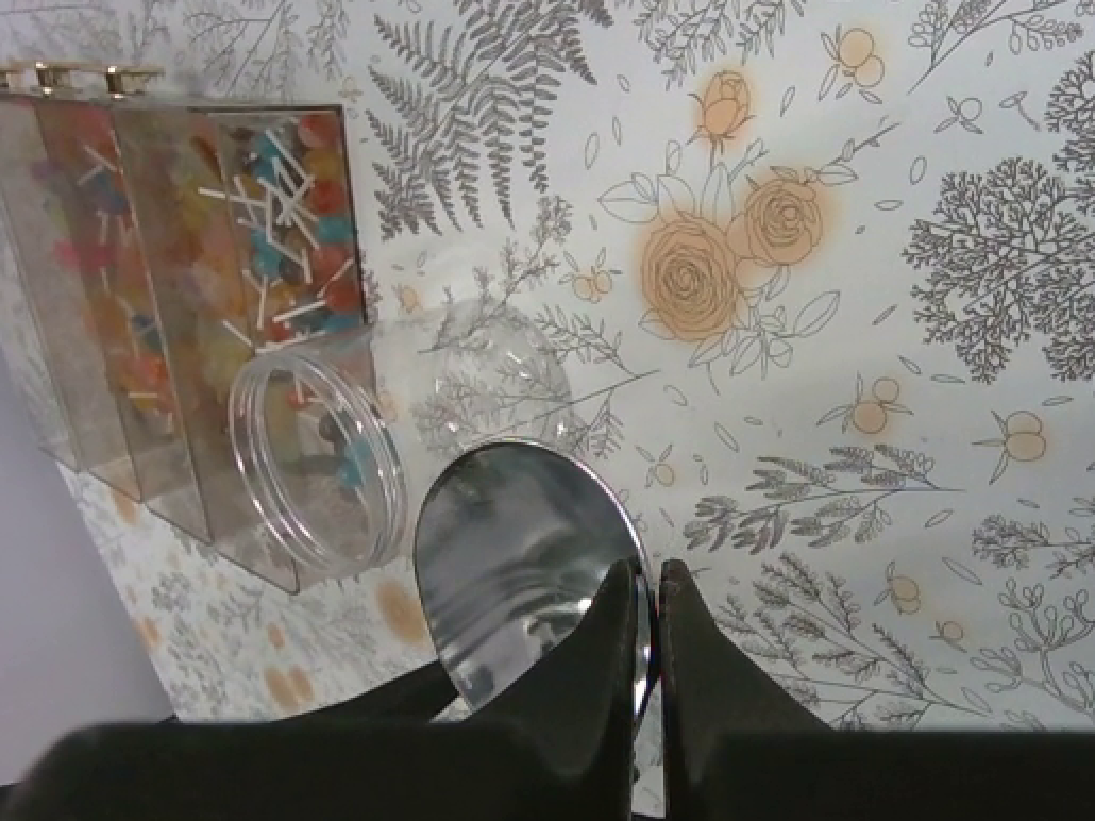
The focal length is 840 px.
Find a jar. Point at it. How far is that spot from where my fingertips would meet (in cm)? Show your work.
Where the fingertips would meet: at (652, 576), depth ≈ 14.9 cm
Jar: at (349, 422), depth ≈ 26.6 cm
Ahead = object depth - fingertip depth = 26.6 - 14.9 = 11.7 cm
Right of the fingertips ≈ -9.8 cm
Down from the fingertips ≈ -3.4 cm
Distance = √(ahead² + right² + down²) = √(11.7² + (-9.8)² + (-3.4)²) = 15.6 cm
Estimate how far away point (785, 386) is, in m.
0.279
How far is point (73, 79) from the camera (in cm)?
48.1
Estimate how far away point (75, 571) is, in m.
0.790
